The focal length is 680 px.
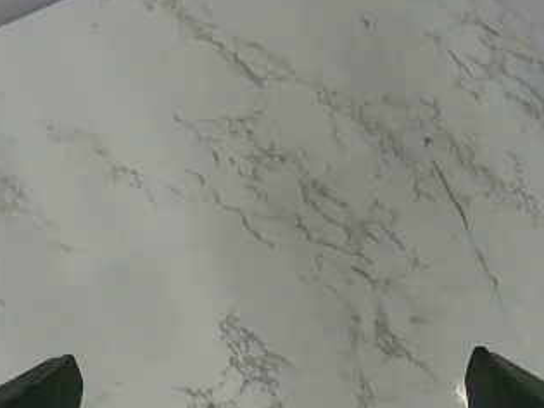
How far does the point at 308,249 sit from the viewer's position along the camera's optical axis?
40.5 cm

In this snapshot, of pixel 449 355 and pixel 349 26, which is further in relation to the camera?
pixel 349 26

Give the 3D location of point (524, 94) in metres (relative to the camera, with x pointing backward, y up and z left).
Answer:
(-0.422, 0.066, -0.154)

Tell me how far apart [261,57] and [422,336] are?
19.5 cm

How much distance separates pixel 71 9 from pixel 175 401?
0.25 metres

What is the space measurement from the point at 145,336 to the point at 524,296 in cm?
22.6

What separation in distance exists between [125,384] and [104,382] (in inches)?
0.49

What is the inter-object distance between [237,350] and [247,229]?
2.84 inches

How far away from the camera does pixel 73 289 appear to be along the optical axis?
1.316 feet

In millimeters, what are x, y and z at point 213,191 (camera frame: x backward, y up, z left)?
(-412, 7, 35)

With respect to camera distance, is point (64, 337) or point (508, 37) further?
point (508, 37)

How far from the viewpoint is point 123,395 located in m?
0.39

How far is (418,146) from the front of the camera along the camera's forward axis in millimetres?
417

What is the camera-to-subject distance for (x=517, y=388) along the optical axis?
11.7cm

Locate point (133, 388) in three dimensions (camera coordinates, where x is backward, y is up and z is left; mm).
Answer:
(-389, -108, 81)

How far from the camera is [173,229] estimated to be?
16.05 inches

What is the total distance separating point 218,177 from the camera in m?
0.41

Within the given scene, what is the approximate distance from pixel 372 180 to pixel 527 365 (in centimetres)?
14.4

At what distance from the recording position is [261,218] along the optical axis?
409mm

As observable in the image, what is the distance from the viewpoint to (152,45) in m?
0.43
